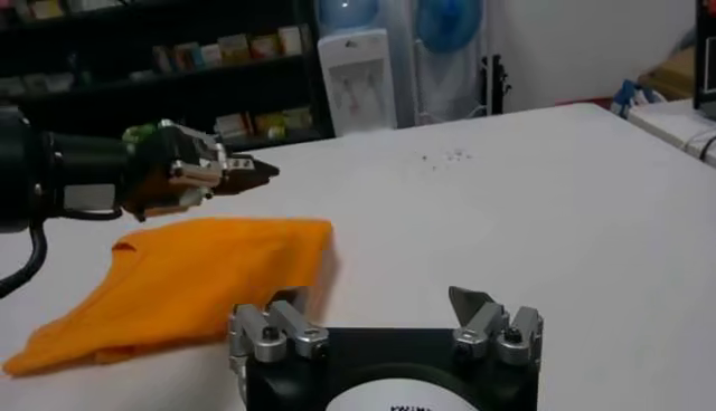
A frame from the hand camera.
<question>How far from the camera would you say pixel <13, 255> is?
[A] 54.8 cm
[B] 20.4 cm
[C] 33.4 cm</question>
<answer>A</answer>
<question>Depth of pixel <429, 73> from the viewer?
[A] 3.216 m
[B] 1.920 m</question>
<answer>B</answer>
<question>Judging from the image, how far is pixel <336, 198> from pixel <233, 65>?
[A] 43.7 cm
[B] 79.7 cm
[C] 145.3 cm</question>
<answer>C</answer>
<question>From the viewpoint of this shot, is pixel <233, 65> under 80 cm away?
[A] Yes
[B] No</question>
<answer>B</answer>
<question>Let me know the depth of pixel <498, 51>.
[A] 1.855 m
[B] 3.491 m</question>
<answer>A</answer>
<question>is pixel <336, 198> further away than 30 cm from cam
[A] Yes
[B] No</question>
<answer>A</answer>
